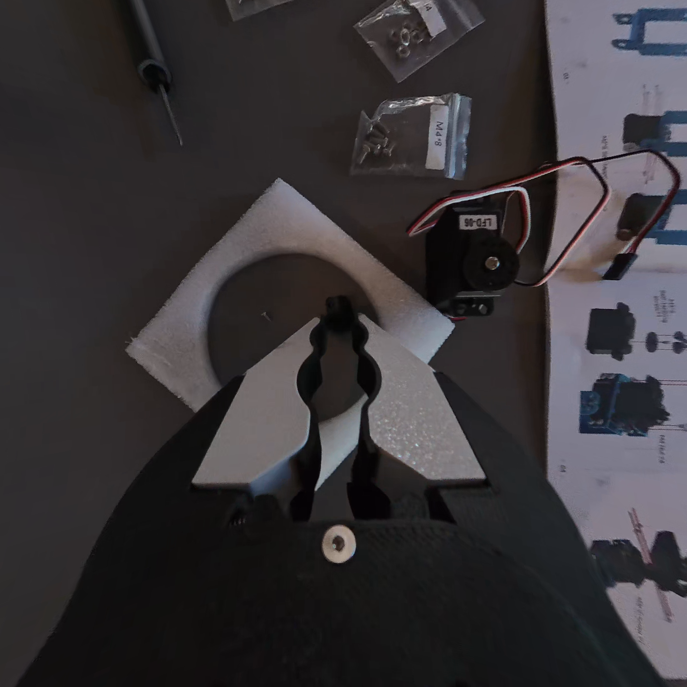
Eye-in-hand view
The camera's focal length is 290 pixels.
Where along the depth axis is the point at column 158, row 472, counting from the camera? I need it in cm. Write numbers in words.
seven centimetres
Based on this photo, what's the distance between the point at column 76, row 444 and the point at column 654, row 177? I need it in cm. Write numbers in words.
thirty-three centimetres
Who's closer to the camera, the point at column 645, row 121 or the point at column 471, row 241?
the point at column 471, row 241
How much farther than the point at column 429, row 457 is the point at column 654, row 177 from the camera? I need it in cm. Write numbers in words.
eight centimetres
How far away from the viewer does the point at column 71, row 108 sit? I need it in cm. Write numbers in words.
sixteen centimetres
Work out how far the point at column 76, row 444 is from the camera's viewpoint. I need it in cm. Write numbers in words.
fifteen centimetres
What distance is there between the point at column 158, row 472 and the point at column 645, row 121? I need it in cm. Write numbers in words.
twenty-six centimetres
